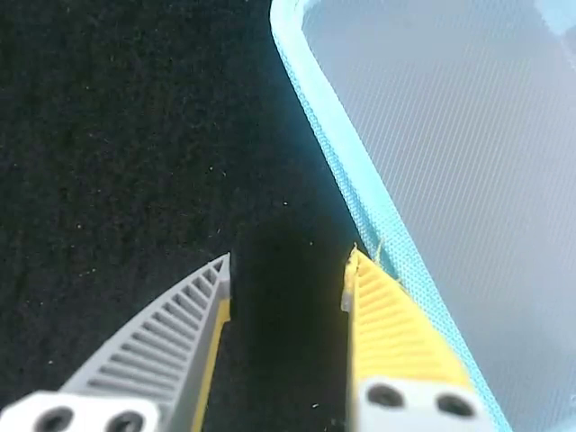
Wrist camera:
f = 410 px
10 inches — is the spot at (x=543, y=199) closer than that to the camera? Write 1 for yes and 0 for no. 1
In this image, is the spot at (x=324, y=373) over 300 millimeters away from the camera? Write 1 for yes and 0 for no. 0
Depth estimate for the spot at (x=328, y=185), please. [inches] Approx. 6.6 inches
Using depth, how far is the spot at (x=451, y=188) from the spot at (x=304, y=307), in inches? Approx. 3.1 inches
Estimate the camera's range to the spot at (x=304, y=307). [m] Approx. 0.159 meters
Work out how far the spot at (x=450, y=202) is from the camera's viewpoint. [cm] Approx. 17.2 centimeters
